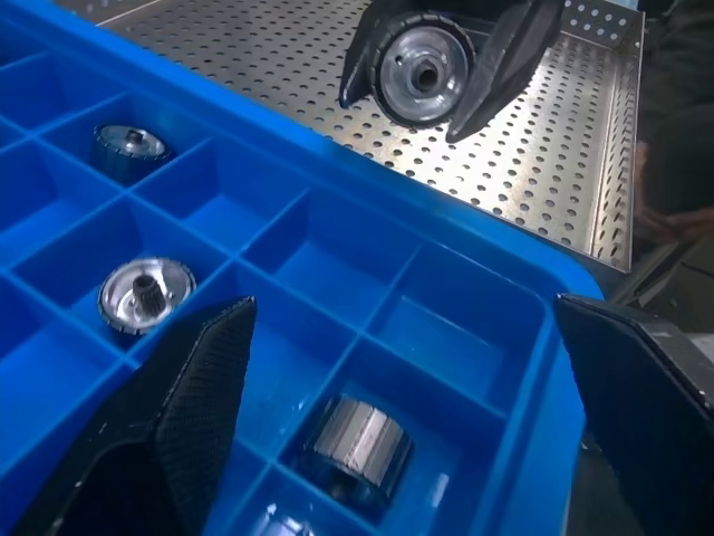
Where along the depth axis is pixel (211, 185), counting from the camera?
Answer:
About 0.211 m.
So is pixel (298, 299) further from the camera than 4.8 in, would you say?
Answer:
Yes.
